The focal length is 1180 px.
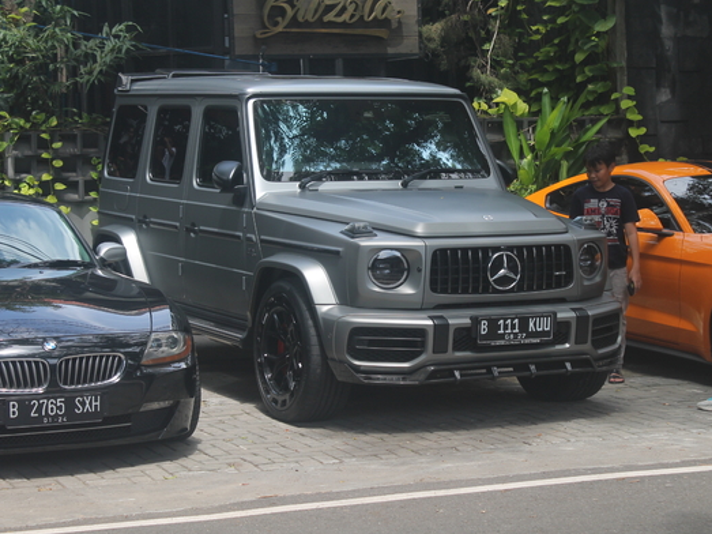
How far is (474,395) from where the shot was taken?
27.8ft

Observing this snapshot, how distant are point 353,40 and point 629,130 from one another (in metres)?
3.70

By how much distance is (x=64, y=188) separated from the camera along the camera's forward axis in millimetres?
13842

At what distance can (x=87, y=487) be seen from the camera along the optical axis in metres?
6.04

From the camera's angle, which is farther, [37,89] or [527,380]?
[37,89]

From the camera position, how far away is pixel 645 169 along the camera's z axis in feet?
31.1

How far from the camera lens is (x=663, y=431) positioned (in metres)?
7.30

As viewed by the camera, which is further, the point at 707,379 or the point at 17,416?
the point at 707,379

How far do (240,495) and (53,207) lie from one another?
304 centimetres

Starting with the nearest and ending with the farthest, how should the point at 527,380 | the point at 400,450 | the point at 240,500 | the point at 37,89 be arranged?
the point at 240,500 → the point at 400,450 → the point at 527,380 → the point at 37,89

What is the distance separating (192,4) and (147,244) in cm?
903

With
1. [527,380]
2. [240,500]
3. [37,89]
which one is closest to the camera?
[240,500]

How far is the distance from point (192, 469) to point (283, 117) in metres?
2.74

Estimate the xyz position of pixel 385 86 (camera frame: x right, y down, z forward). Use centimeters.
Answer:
(21, -129, 840)

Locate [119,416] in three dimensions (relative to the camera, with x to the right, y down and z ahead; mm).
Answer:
(-1270, 799, 6295)

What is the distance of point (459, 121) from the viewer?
857 centimetres

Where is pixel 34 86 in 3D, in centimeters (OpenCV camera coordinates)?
(-392, -220, 1431)

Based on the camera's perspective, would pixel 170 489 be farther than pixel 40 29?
No

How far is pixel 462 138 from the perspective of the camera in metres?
8.53

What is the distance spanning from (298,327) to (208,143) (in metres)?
1.93

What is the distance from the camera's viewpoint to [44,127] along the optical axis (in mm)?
13937

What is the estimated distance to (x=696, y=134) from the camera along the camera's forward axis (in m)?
15.6

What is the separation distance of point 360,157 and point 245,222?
3.01ft
